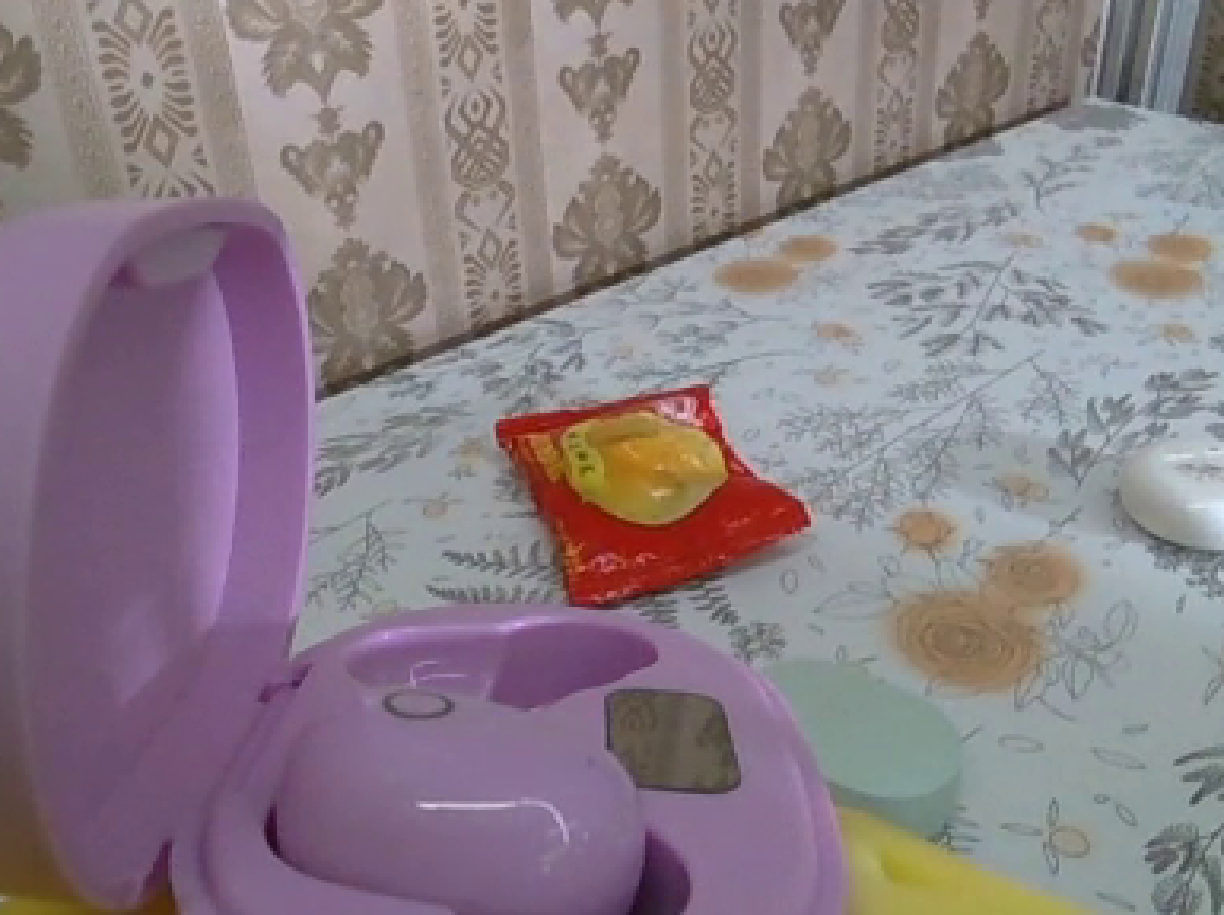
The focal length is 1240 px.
Q: Always grabbing the rightmost remaining item in view, which of the red packet at pixel (646, 494) or the seated earbud at pixel (427, 795) gets picked second? Answer in JSON.
A: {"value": "the seated earbud"}
Q: To tow the red packet at pixel (646, 494) over to the seated earbud at pixel (427, 795), which way should the robot drag it, left or right? Answer in JSON.
A: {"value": "left"}
